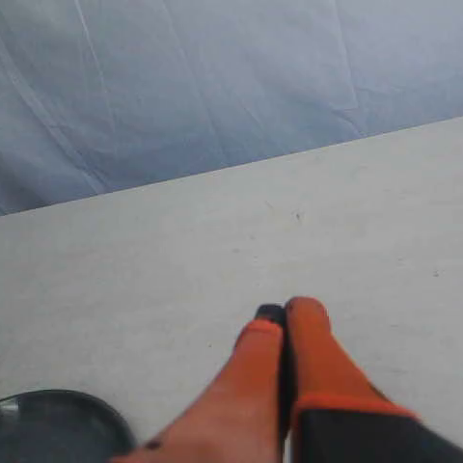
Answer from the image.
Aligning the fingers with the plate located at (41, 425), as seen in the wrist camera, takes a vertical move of 211 millimetres down.
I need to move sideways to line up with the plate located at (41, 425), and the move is 181 millimetres to the left.
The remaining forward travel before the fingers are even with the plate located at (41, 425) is 188 millimetres.
